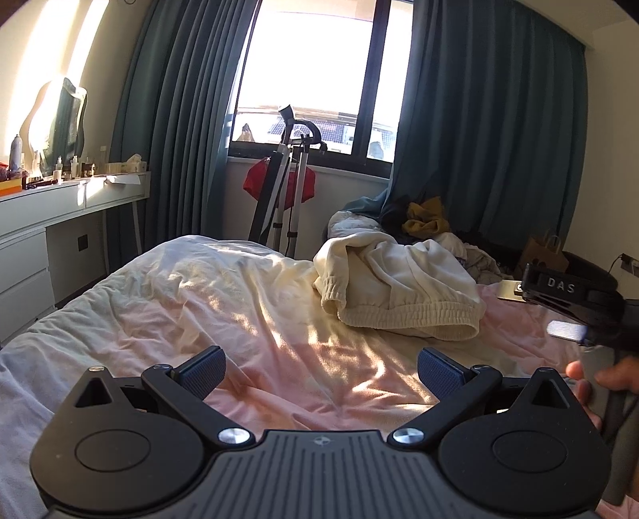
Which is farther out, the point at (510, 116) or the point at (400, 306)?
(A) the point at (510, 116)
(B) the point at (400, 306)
A
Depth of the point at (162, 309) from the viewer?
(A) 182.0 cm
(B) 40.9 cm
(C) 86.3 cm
B
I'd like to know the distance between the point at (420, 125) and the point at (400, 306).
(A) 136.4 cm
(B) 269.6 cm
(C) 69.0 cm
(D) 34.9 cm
A
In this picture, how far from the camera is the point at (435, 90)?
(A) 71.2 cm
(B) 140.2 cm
B
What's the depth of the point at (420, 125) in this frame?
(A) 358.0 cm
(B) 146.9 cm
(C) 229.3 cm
B
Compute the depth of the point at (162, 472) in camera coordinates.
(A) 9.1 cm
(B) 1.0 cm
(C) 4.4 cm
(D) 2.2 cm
C
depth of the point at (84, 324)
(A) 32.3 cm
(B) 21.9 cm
A
